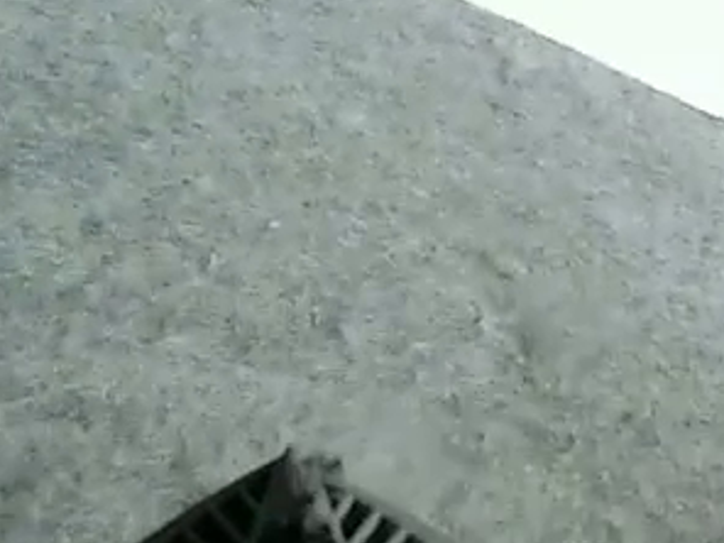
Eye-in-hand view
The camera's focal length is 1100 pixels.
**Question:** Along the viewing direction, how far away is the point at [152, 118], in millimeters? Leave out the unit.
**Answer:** 313

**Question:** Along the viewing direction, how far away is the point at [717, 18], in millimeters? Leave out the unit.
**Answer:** 459

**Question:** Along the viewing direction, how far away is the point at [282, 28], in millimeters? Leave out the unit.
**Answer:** 376

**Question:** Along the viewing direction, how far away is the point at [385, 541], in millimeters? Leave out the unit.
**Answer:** 108

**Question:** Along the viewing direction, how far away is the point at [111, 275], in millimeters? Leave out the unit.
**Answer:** 265

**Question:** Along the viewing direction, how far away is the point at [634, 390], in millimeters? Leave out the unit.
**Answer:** 327

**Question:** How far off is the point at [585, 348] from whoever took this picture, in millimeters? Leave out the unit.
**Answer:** 330

